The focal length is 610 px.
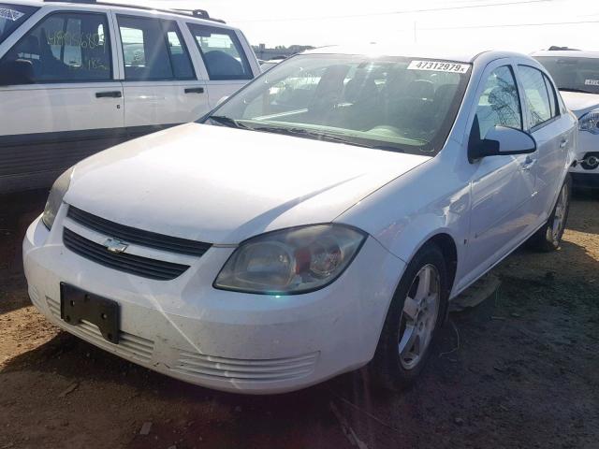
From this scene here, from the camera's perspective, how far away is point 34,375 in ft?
9.39

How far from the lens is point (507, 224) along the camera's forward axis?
3805 millimetres

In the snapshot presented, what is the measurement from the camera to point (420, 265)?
2742 mm

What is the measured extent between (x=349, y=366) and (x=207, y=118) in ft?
6.73

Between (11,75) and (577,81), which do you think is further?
(577,81)

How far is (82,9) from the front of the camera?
518cm

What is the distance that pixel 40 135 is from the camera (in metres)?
4.89

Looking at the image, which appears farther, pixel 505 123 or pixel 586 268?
pixel 586 268

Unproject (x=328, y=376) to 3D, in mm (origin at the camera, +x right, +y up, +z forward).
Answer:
(112, -598, 2391)

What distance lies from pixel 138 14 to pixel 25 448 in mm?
4290

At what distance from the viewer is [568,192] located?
545 cm

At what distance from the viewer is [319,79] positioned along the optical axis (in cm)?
388

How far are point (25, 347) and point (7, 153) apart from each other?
2.19m

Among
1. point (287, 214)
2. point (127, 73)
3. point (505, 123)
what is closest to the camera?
point (287, 214)

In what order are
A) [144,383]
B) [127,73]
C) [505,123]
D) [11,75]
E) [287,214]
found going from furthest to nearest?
[127,73], [11,75], [505,123], [144,383], [287,214]

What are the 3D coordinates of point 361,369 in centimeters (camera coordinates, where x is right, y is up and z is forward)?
(28, -65, 271)

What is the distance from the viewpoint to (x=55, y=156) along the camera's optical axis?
16.6 ft

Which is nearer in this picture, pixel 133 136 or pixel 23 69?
pixel 23 69

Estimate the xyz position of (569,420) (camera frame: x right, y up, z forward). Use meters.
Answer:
(1.25, -0.90, 2.81)

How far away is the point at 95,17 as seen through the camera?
5.29 meters

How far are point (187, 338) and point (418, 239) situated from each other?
107 centimetres

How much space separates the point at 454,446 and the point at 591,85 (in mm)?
6994

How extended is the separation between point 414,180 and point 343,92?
1129mm
